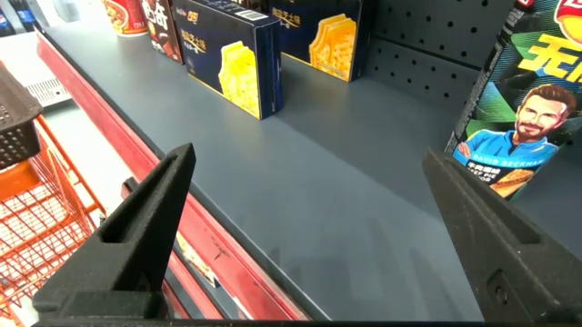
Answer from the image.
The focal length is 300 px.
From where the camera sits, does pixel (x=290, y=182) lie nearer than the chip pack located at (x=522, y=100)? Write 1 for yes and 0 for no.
0
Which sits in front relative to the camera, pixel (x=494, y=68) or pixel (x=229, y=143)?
pixel (x=494, y=68)
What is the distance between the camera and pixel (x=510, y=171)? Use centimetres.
22.2 cm
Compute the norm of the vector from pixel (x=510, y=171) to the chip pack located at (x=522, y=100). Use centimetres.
5.9 cm
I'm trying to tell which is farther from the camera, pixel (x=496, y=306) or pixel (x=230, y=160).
pixel (x=230, y=160)
